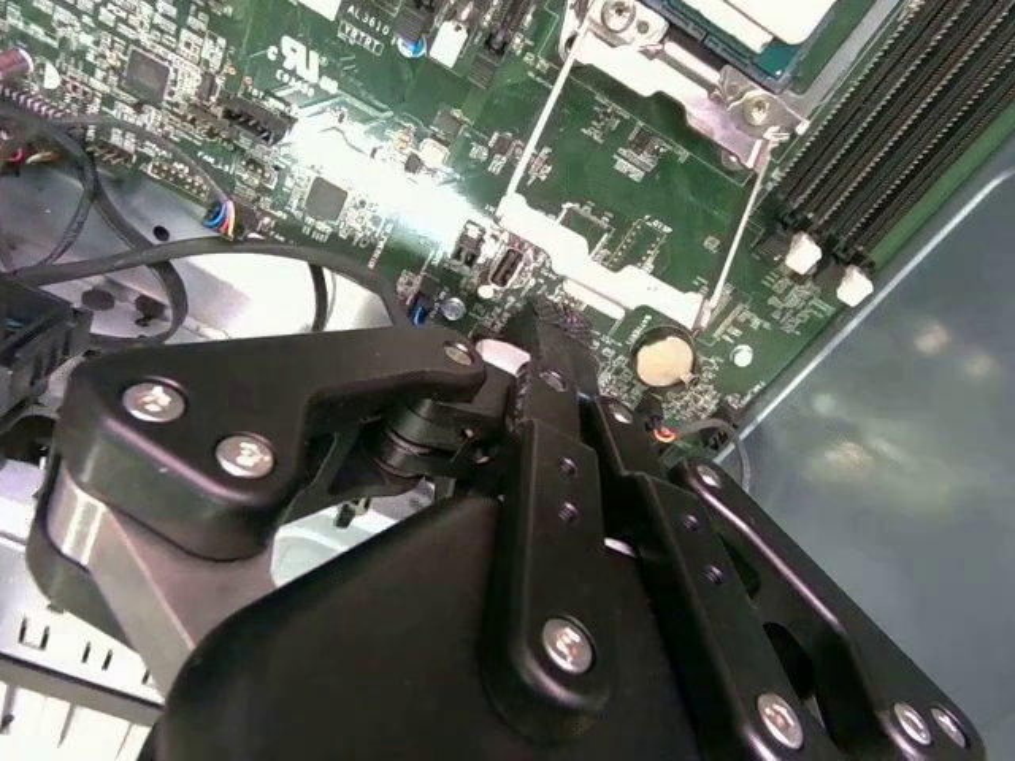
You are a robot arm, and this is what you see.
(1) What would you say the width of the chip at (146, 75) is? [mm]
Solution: 12 millimeters
